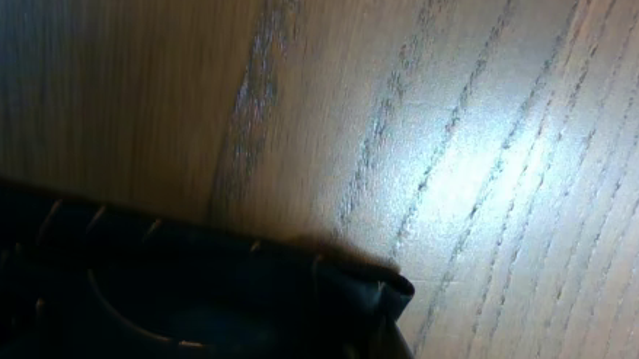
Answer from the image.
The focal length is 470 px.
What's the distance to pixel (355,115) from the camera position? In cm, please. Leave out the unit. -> 8.5
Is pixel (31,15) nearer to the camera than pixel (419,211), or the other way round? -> pixel (31,15)
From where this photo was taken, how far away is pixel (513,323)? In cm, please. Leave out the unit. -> 10.9
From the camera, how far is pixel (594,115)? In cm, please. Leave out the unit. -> 9.2
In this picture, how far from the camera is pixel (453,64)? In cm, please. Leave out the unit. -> 8.4
